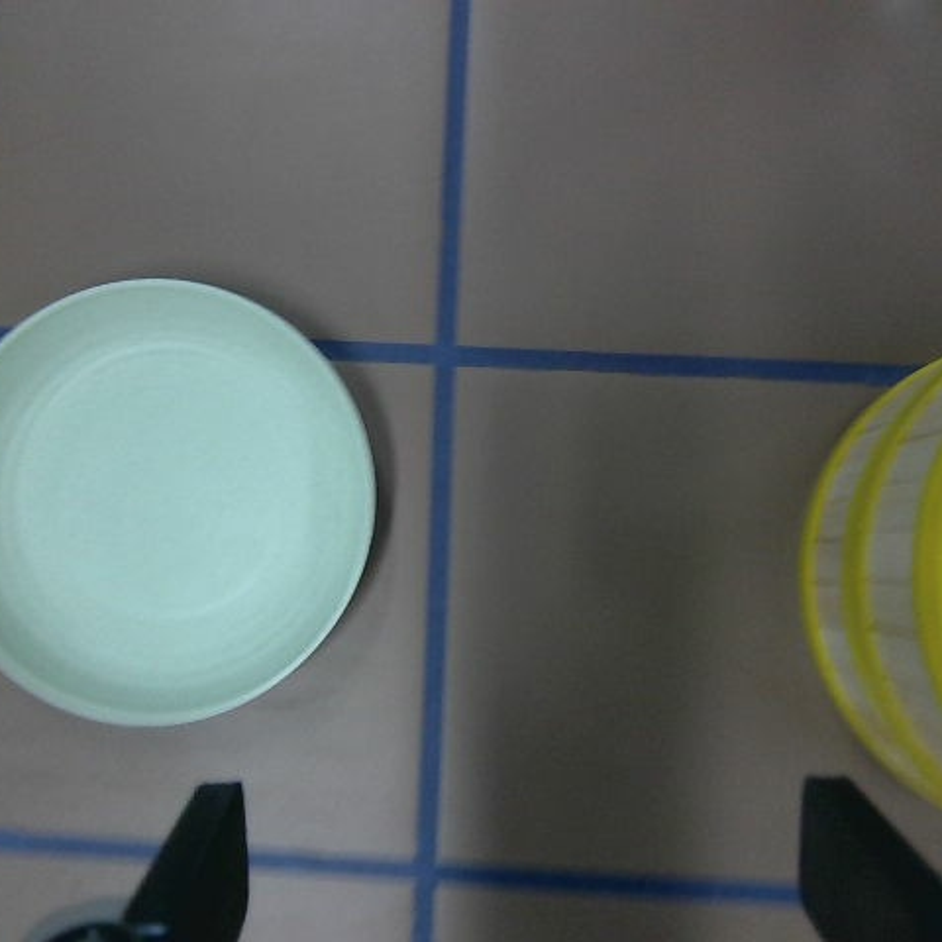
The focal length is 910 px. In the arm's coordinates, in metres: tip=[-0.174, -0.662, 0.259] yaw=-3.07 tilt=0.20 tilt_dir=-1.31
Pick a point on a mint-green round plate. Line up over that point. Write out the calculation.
Mint-green round plate: at (152, 505)
Going straight down, the gripper lands at: (497, 649)
Error right in the picture ≈ -0.162 m
Error up in the picture ≈ 0.069 m
Picture right, in the arm's axes = (cos(yaw), sin(yaw)) = (cos(-3.07), sin(-3.07)) = (-0.997, -0.072)
Picture up, in the arm's axes = (-sin(yaw), cos(yaw)) = (0.072, -0.997)
Move = error right · picture right + error up · picture up = -0.162 · (-0.997, -0.072) + 0.069 · (0.072, -0.997) = (0.166, -0.057) m
New position = tip + move = (-0.174, -0.662) + (0.166, -0.057) = (-0.008, -0.719) m
Length of the move = √(0.166² + (-0.057)²) = 0.176 m
Lined up before moving (within 0.02 m)? 0.176 ≥ 0.02, so no
